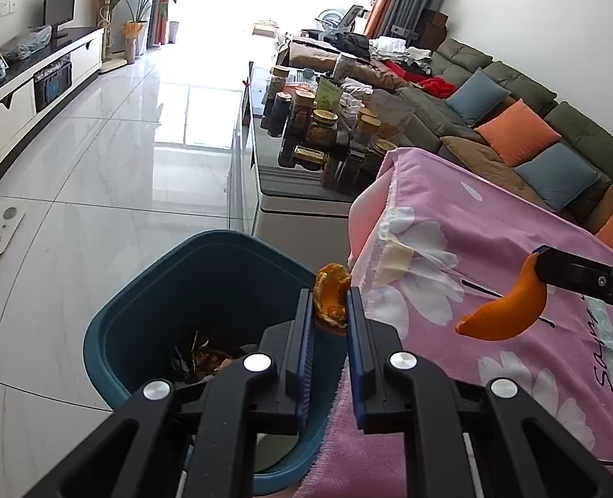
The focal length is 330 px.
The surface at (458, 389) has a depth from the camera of 0.074m.
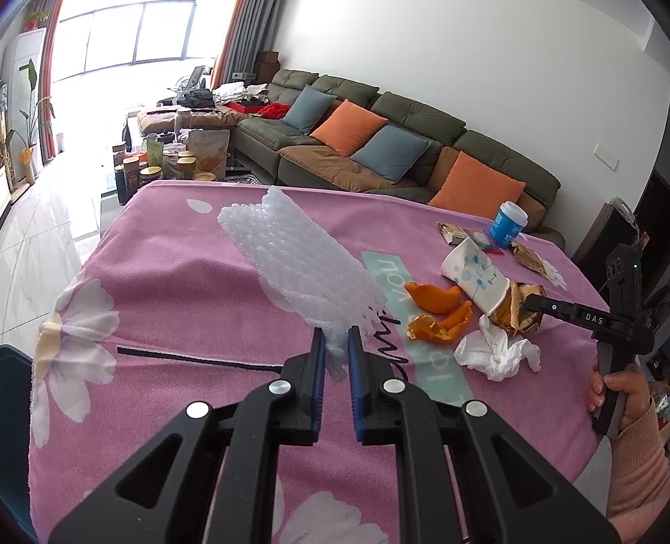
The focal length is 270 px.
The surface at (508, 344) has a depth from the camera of 0.199m.
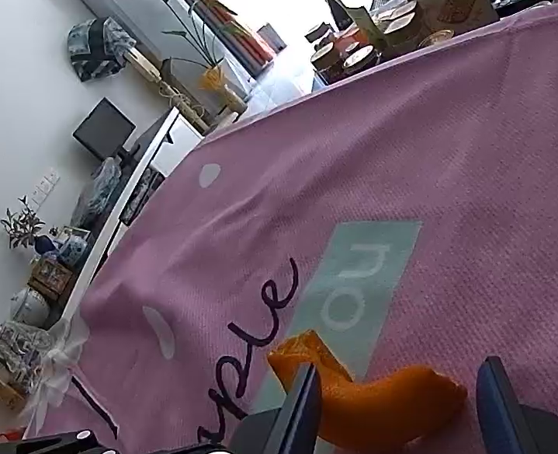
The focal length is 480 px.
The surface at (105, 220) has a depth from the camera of 2.070m.
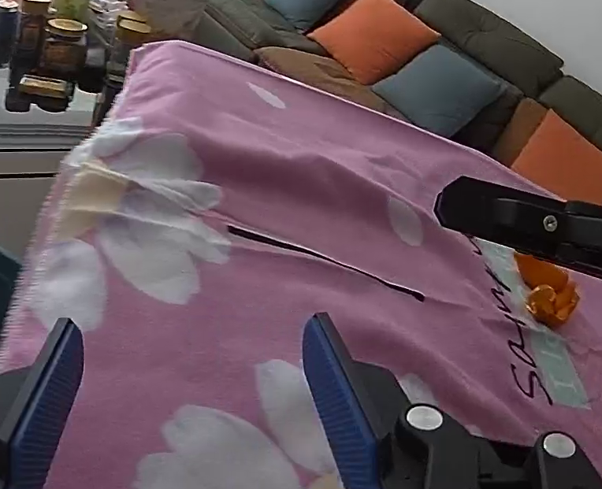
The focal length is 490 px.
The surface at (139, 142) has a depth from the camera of 0.245m.
